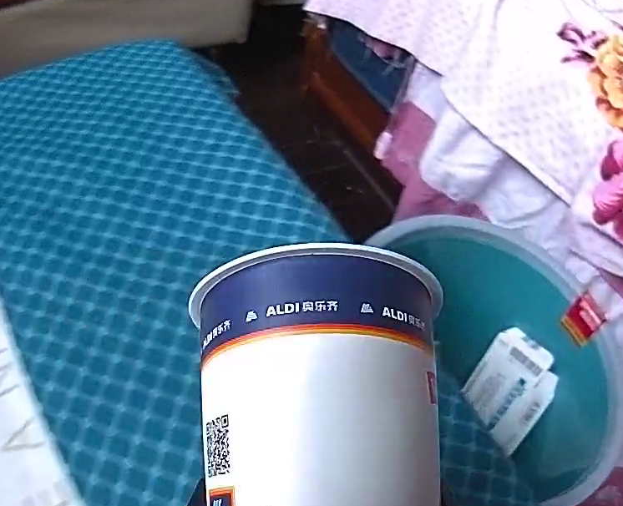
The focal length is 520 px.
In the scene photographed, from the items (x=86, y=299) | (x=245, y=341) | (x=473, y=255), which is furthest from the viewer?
(x=473, y=255)

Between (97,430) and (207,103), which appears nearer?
(97,430)

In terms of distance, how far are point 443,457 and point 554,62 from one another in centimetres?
41.8

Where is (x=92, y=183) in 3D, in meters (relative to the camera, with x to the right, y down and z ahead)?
(-0.131, -0.047, 0.291)

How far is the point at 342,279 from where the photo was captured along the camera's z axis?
9.5 cm

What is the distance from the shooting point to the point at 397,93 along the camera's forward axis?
694 millimetres

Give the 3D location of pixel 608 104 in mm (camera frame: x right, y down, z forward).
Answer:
(276, -156, 419)

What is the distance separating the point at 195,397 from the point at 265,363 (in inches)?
5.58

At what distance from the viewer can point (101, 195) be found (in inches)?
11.23

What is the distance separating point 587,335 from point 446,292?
12.9cm

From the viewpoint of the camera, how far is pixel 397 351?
0.094 m

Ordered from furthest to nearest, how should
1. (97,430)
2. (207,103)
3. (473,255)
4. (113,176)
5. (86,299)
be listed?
(473,255) → (207,103) → (113,176) → (86,299) → (97,430)

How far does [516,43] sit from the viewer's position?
0.482 meters

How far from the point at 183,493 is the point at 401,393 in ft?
0.456

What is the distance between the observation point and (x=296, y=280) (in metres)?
0.094

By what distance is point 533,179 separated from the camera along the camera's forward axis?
517 mm

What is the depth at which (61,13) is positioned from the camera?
0.850 metres

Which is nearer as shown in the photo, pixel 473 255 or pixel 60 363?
pixel 60 363

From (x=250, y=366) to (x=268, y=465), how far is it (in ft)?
0.060

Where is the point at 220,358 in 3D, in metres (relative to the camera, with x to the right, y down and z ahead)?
(-0.017, 0.020, 0.096)

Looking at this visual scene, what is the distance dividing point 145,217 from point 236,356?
0.207 metres

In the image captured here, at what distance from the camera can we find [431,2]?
1.873ft

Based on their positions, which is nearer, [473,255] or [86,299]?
[86,299]
